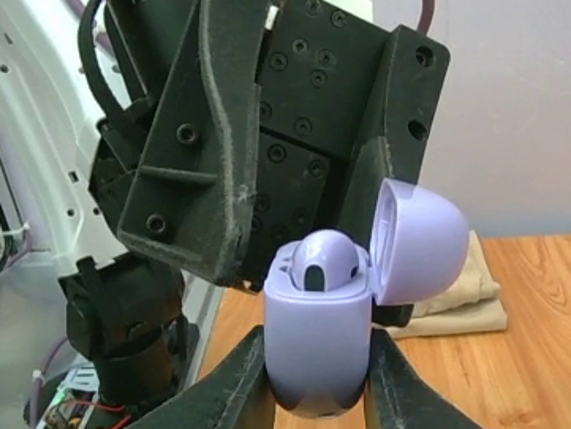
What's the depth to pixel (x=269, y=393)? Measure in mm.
It's roughly 123mm from the lens.
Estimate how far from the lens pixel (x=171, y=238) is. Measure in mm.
Roughly 190mm from the viewpoint.
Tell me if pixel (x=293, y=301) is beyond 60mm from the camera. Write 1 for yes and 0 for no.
1
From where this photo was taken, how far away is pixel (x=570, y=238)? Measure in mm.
The camera is 749mm from pixel (x=570, y=238).
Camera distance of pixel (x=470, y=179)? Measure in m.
About 0.775m.
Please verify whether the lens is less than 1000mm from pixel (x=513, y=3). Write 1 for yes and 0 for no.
1
